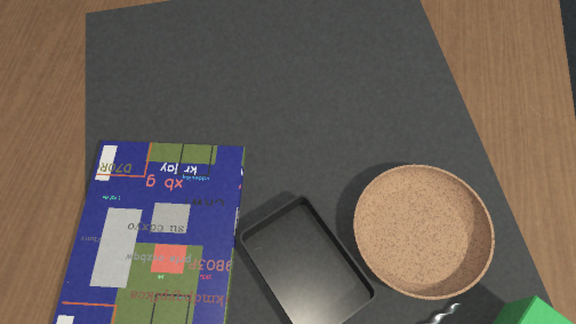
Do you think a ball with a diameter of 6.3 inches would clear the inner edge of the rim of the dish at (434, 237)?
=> No
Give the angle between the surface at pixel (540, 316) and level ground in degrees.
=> 0 deg
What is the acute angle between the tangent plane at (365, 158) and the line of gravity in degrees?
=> 90 deg
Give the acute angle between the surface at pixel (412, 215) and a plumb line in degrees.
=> 90 deg
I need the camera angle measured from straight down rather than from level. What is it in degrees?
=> 26 deg
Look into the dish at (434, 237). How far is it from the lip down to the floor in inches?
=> 0.7 inches
